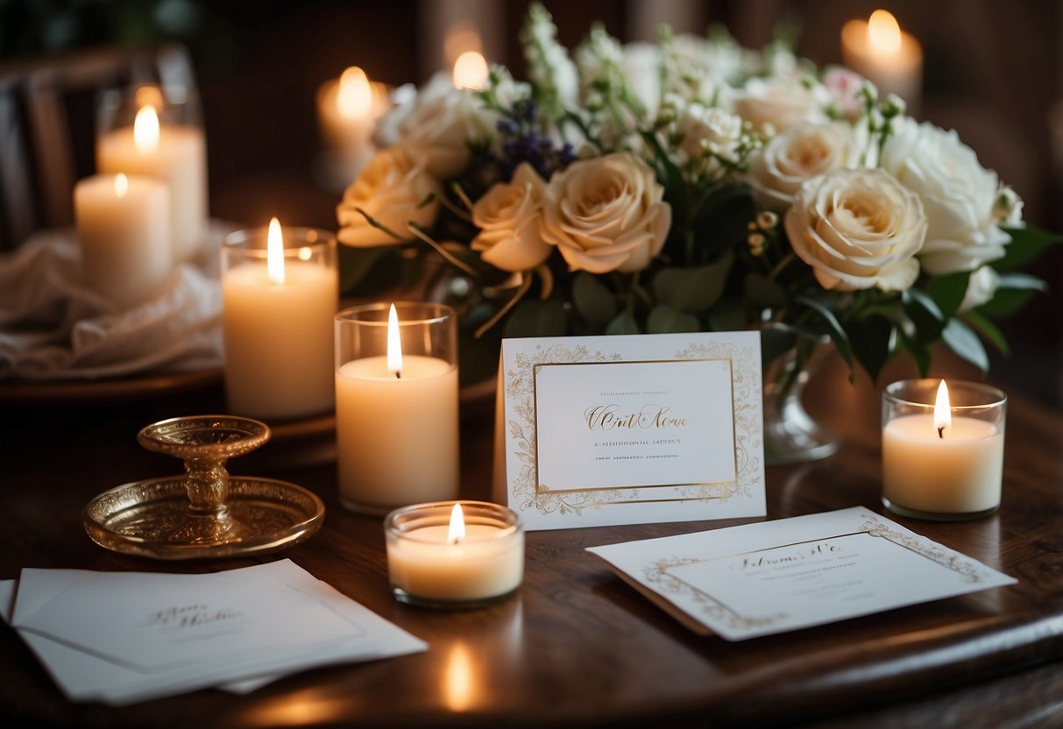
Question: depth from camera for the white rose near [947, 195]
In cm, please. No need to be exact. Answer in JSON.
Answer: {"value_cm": 98}

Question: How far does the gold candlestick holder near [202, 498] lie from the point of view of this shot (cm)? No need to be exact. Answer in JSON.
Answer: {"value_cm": 93}

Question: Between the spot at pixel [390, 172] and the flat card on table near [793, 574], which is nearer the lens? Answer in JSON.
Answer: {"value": "flat card on table near [793, 574]"}

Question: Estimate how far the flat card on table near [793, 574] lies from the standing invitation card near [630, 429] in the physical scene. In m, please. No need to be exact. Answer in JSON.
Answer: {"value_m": 0.12}

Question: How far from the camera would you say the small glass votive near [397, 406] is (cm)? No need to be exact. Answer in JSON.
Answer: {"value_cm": 95}

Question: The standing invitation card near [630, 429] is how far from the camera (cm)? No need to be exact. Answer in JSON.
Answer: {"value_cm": 95}

